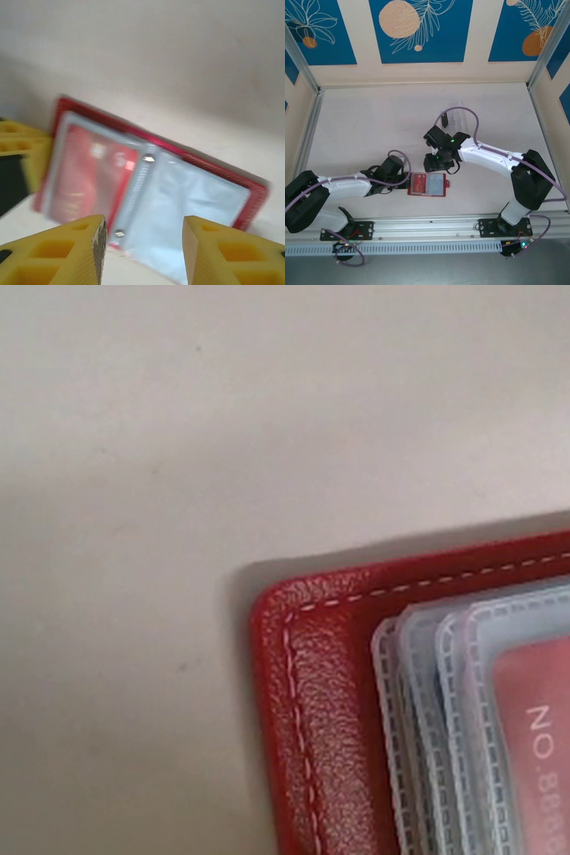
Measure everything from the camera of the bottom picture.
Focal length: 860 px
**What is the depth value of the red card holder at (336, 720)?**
9.2cm.

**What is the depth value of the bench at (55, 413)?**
8.4cm.

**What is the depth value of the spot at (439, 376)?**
10.2cm.

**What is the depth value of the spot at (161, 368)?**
8.8cm.

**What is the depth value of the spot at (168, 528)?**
8.8cm.

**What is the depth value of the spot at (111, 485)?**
8.6cm.

